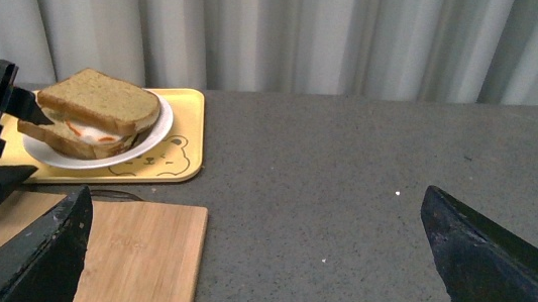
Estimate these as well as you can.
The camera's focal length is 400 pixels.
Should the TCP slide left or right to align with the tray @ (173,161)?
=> left
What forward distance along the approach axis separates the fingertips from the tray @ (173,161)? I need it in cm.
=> 35.5
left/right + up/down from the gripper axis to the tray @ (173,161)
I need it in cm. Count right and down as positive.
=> [-6.6, 26.5]
